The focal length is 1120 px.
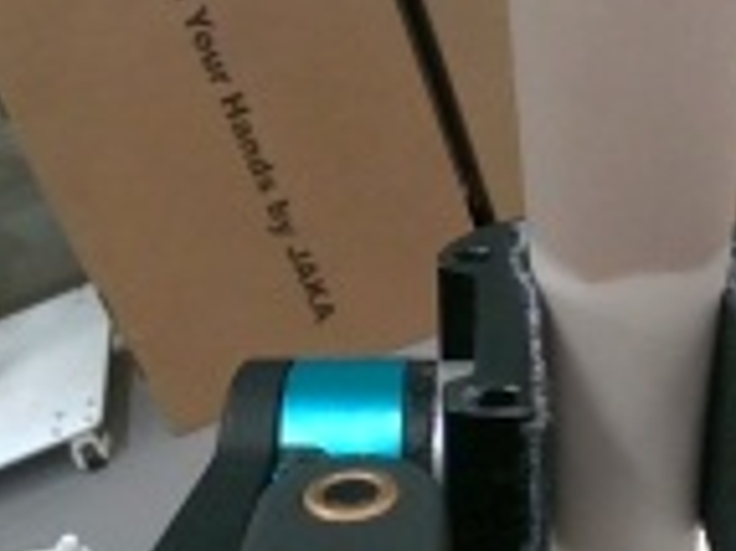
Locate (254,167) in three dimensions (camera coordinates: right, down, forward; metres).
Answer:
(-0.175, -0.173, 1.830)

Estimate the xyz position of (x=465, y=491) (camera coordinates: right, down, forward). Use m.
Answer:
(0.007, 0.015, 0.078)

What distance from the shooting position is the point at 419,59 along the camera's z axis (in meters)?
1.805

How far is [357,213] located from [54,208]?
0.477 metres

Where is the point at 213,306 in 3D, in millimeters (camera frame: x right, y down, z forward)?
(-252, 52, 1929)

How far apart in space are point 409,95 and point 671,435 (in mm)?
1746

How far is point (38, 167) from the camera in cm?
178.6

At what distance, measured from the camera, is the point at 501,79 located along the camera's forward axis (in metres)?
1.816

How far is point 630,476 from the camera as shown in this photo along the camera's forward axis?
93mm

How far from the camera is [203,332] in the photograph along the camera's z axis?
6.395ft

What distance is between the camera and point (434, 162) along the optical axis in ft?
6.131

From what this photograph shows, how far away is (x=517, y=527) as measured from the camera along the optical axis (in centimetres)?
7.8

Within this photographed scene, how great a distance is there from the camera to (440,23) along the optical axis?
1.762 m

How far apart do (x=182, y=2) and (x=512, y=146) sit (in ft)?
1.884

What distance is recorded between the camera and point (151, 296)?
1907 mm
